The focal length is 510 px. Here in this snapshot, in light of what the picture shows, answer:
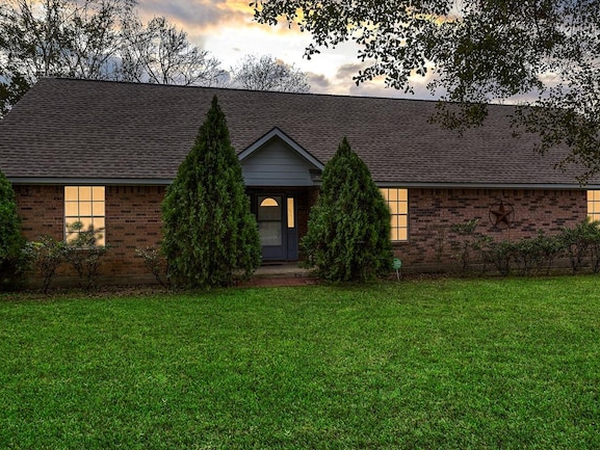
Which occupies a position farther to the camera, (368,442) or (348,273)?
(348,273)

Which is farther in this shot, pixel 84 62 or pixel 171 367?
pixel 84 62

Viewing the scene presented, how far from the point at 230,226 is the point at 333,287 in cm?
260

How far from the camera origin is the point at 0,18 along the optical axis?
2258 centimetres

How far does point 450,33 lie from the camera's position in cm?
654

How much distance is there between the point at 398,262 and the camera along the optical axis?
11.9 metres

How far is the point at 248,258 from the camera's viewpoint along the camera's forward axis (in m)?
11.3

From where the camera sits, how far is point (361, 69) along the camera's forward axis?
6.48 metres

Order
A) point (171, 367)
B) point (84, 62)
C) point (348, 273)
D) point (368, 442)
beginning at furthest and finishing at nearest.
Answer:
point (84, 62) → point (348, 273) → point (171, 367) → point (368, 442)

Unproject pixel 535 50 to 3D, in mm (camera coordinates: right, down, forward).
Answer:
(3138, -2327, 6458)

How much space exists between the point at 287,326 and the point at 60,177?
760 centimetres

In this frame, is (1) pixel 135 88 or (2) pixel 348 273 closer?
(2) pixel 348 273

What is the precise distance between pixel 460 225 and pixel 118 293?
8.73 metres

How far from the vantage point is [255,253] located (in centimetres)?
1141

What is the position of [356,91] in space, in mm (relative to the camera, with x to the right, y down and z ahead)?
(2448, -5652, 21377)

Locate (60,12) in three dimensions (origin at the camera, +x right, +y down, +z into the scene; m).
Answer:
(-11.18, -10.06, 25.30)

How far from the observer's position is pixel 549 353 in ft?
19.7

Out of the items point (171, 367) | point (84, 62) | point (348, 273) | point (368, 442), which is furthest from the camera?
point (84, 62)

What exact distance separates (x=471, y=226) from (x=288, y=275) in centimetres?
498

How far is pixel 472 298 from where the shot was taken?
9800 mm

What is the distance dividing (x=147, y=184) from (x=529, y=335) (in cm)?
963

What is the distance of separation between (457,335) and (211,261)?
18.8 ft

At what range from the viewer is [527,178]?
1450cm
